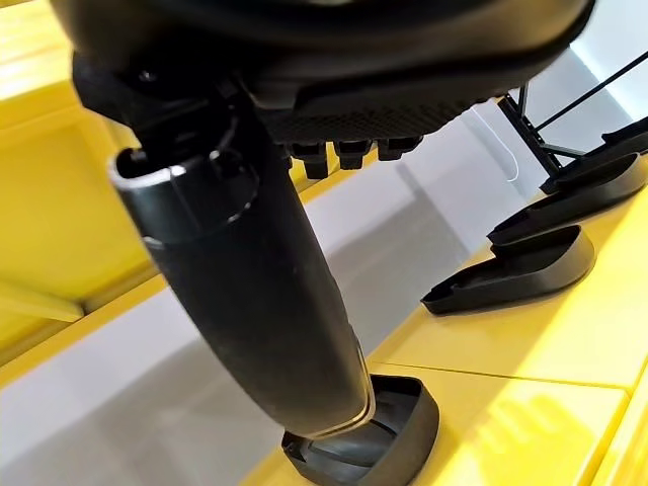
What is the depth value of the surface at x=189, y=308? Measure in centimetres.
6.8 cm

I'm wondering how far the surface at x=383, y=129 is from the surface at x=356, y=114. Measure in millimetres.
10 mm

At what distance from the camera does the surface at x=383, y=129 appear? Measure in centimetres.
7.0 cm

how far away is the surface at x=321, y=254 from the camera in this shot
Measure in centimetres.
7.9 cm

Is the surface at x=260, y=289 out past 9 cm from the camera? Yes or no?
No

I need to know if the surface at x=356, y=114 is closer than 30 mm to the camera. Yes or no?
No

